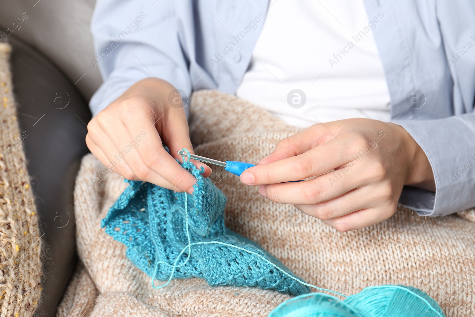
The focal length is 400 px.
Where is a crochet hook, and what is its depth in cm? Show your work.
Location: (226, 165)
Edges: (178, 152), (300, 181)
Apparent size = √((300 − 178)² + (181 − 152)²) = 125 px
True size ≈ 10.3 cm
Distance = focal length × true size ÷ apparent size = 400 × 10.3 ÷ 125 = 33.0 cm
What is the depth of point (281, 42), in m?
0.43
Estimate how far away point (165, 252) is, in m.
0.34
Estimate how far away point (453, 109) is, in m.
0.44
